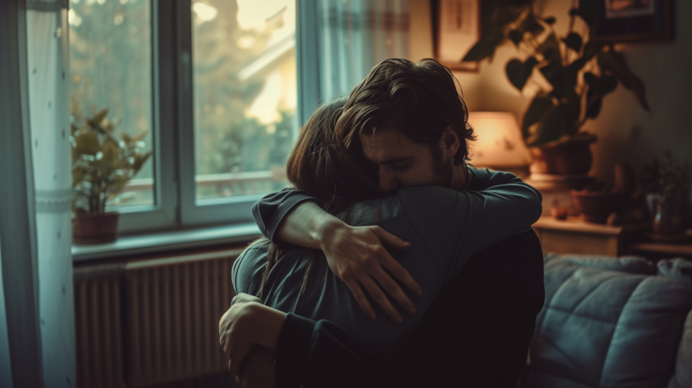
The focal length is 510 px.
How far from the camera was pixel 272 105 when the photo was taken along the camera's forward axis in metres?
2.81

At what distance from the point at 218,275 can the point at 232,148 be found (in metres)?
0.75

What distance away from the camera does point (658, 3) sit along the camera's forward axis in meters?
2.64

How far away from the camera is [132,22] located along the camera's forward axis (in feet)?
7.85

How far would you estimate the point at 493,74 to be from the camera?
3357mm

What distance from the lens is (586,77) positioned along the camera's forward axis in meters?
2.59

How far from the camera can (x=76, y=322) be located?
203cm

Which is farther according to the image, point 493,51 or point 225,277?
point 493,51

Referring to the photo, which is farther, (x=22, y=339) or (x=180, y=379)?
(x=180, y=379)

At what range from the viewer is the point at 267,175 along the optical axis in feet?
9.38

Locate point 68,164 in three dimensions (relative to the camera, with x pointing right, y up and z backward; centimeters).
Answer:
(-103, 11, -189)

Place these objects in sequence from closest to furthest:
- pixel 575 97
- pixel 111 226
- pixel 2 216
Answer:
pixel 2 216 < pixel 111 226 < pixel 575 97

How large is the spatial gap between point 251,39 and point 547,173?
1.75 meters

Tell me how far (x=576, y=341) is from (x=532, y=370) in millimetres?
194

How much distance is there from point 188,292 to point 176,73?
1.05 meters

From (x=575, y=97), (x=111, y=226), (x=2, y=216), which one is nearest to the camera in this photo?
(x=2, y=216)

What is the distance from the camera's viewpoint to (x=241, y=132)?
276 cm

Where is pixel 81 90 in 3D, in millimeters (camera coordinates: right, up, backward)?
(-1191, 467, -2295)

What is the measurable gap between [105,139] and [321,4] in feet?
3.91

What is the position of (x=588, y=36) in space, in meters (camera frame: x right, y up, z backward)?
(1.37, 0.89, -2.87)

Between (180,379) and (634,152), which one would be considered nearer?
(180,379)

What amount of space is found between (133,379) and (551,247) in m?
2.07

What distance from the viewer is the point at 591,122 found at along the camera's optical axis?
116 inches
